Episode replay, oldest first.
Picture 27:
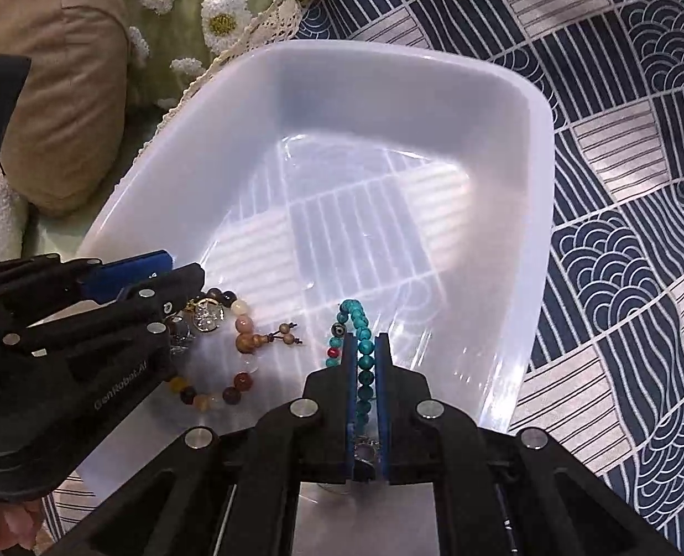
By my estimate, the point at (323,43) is 19.1 cm from the camera.
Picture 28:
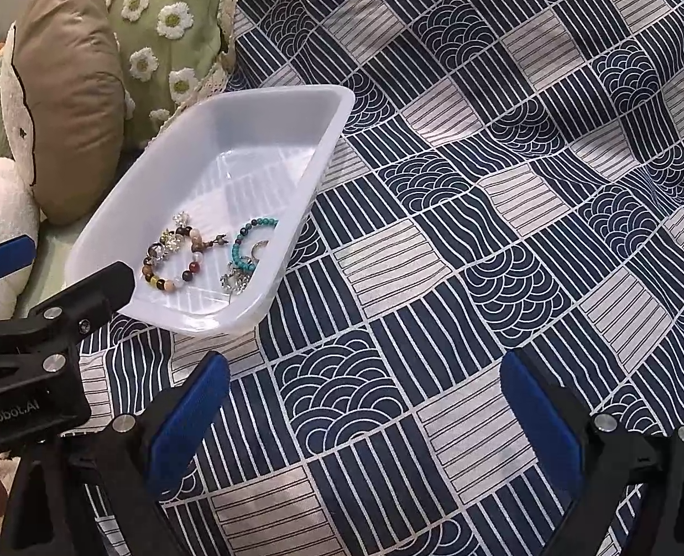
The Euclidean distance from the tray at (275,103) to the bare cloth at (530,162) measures 28.9 cm.
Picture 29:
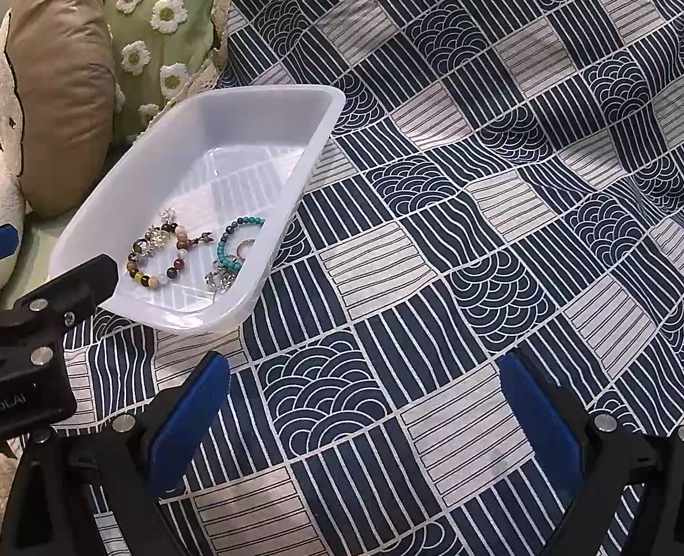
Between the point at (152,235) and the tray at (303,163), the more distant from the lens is the point at (152,235).
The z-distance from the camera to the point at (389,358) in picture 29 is 22.6 cm.
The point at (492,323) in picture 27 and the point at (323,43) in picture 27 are 20.3 cm apart.
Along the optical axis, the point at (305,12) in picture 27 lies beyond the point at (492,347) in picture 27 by 12.2 cm.
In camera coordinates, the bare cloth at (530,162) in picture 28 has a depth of 30.8 cm.
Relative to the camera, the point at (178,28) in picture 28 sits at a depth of 28.2 cm.
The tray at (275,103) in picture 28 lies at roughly 34.4 cm from the camera.
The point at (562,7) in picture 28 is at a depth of 21.4 cm.
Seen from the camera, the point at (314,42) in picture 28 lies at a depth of 34.0 cm.
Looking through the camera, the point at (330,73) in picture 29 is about 36.0 cm away.
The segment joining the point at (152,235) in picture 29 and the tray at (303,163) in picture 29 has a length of 17.5 cm.
